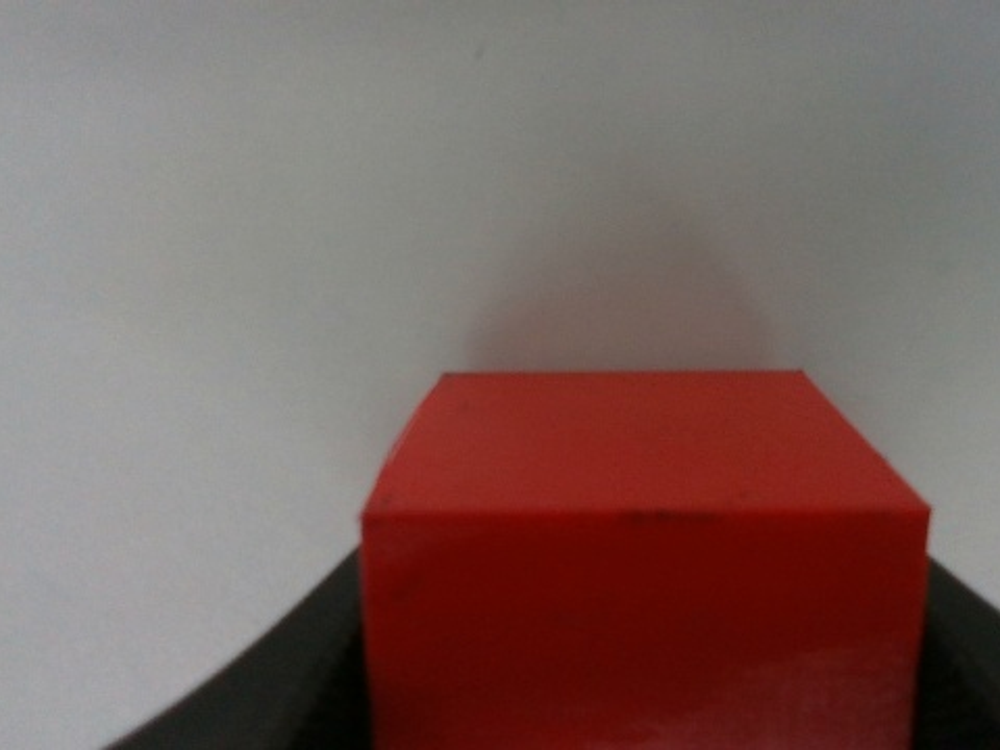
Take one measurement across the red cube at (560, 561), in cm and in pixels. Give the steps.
Physical span ≈ 5.4 cm
Opposite edges: (363, 561), (926, 561)
Span in the image = 926 - 363 = 563 px
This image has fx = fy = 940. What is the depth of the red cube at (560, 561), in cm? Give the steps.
Distance from the camera = focal length × physical span / span in the image = 940 × 5.4 / 563 = 9.0 cm
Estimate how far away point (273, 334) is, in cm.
13.2
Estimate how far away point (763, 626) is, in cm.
9.0
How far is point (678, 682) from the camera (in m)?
0.091
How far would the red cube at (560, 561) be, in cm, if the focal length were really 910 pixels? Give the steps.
Distance from the camera = focal length × physical span / span in the image = 910 × 5.4 / 563 = 8.7 cm
